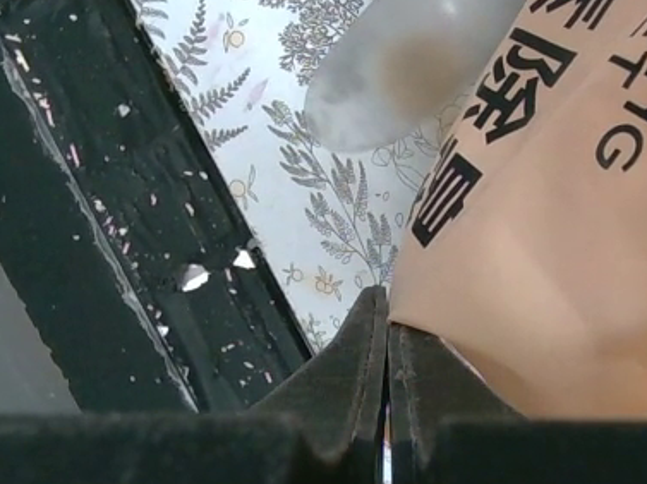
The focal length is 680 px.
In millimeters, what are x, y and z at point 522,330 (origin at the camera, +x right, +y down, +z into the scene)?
(32, 14, 108)

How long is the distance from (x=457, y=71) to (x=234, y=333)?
17.1 centimetres

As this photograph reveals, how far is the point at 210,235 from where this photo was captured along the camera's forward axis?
13.69 inches

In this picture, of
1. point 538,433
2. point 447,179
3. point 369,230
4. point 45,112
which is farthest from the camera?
point 45,112

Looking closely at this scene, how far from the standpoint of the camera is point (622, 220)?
0.103 metres

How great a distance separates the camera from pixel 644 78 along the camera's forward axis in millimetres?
105

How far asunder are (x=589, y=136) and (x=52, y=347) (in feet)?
1.057

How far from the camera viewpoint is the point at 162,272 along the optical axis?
353 millimetres

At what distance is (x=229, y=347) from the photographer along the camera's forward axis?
35.1 cm

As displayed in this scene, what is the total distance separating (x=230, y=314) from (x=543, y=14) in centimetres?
25.1

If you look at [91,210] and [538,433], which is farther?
[91,210]

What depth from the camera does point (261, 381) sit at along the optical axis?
0.350m

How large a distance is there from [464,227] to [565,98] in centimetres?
2.9

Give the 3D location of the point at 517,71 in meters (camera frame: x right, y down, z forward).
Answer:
(0.038, -0.034, 0.129)

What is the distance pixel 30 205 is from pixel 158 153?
72 mm

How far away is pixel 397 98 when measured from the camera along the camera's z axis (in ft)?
1.057

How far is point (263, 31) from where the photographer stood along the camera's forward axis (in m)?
0.329

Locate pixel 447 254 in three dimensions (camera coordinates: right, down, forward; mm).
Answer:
(22, 2, 118)

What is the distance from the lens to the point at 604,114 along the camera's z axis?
108 mm

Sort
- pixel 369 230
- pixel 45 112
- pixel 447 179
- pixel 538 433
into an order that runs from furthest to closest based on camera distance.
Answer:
1. pixel 45 112
2. pixel 369 230
3. pixel 447 179
4. pixel 538 433

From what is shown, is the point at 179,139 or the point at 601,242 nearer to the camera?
the point at 601,242

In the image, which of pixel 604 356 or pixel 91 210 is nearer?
pixel 604 356
